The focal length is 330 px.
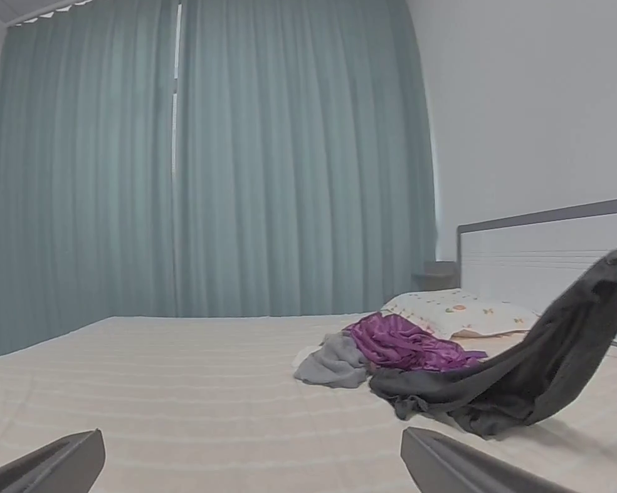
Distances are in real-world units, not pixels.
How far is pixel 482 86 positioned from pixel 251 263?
1.618 m

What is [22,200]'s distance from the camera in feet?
5.925

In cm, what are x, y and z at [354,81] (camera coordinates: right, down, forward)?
(33.0, -110.8, 209.6)

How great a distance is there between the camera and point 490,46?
4.539ft

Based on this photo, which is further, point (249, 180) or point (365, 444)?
point (249, 180)

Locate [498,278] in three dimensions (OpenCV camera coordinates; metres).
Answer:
(0.888, 0.132, 1.431)

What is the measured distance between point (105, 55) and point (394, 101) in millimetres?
2073

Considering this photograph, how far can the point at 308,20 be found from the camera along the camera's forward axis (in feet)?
6.819

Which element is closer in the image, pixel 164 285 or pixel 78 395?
pixel 78 395

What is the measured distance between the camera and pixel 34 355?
31.46 inches

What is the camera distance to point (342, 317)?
1633 mm

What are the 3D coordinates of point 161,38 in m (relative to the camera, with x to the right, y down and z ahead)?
(-0.985, -1.518, 1.966)

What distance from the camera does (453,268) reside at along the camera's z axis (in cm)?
184.7

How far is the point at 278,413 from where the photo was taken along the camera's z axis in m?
0.569

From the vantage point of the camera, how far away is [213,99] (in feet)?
6.518

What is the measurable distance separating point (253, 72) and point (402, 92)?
3.278 ft

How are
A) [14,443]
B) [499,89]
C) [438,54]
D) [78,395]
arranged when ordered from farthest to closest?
[438,54], [499,89], [78,395], [14,443]

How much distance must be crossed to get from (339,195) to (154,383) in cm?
161.6

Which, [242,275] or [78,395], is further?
[242,275]

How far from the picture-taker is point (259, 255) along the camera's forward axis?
6.504ft

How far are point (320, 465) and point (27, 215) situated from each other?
251.9 cm

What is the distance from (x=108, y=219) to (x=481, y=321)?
2134 millimetres

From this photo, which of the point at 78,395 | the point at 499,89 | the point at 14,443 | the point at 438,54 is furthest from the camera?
the point at 438,54
